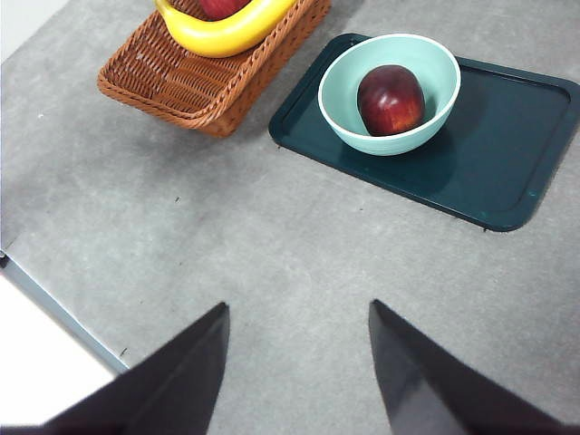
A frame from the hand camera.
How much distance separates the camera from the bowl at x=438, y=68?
14.3 in
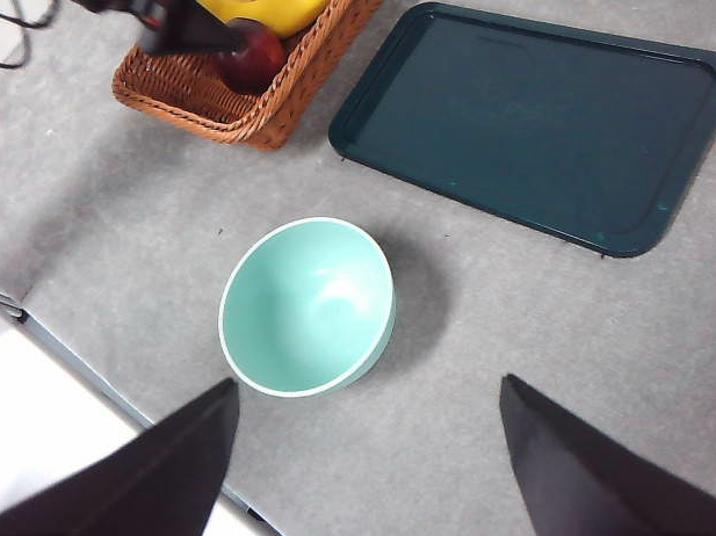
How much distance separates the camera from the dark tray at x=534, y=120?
15.1 in
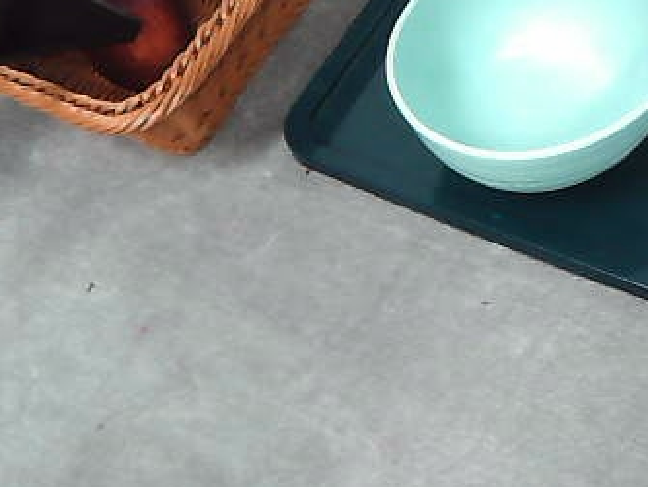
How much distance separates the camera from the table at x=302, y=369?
14.8 in
